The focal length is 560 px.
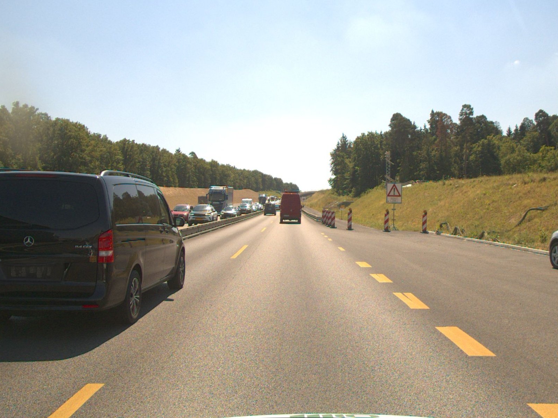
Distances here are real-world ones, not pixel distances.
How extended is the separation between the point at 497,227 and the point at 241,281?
2215 cm

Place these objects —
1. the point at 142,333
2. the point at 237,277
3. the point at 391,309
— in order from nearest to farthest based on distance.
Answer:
the point at 142,333
the point at 391,309
the point at 237,277

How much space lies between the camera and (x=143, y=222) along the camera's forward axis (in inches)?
318

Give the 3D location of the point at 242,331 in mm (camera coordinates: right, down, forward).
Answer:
(-444, 1431, 6921)

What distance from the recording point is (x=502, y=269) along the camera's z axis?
47.7 ft

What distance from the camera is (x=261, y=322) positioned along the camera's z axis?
24.9 ft

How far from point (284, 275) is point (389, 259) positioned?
17.0 feet

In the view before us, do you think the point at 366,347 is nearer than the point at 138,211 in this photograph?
Yes

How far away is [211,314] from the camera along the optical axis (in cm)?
809

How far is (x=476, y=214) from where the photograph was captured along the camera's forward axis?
36049 mm

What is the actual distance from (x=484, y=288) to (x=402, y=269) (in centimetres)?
360

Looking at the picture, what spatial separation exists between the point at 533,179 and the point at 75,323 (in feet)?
112

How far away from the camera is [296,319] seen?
777 centimetres

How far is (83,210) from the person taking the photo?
5693mm

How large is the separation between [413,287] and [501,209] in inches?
974

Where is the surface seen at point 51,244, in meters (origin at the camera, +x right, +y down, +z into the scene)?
(-2.24, 0.34, 5.65)

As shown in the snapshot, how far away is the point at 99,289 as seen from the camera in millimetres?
5990

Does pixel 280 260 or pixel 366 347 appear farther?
pixel 280 260

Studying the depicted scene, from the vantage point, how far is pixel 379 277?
12.6 m

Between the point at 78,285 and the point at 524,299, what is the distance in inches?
290

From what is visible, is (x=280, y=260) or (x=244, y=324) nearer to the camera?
(x=244, y=324)

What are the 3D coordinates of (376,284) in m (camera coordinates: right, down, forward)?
(1.96, 1.46, 11.28)

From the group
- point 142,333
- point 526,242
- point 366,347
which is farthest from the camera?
point 526,242
